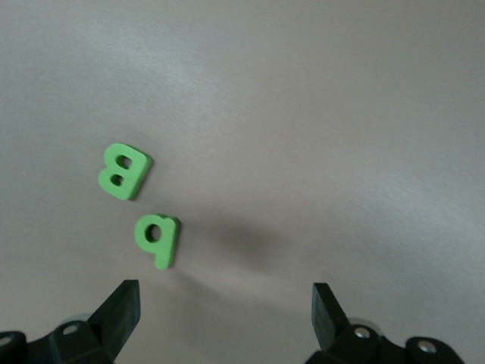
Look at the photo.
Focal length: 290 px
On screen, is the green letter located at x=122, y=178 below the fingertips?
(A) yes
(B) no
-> B
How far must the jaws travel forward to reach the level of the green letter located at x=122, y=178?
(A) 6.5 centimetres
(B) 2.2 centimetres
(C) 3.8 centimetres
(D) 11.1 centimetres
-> B
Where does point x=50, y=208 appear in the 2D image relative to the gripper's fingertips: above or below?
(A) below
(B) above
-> B
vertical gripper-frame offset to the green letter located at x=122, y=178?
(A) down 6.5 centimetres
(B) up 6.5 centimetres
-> B
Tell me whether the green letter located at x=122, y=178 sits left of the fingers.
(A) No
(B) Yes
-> B
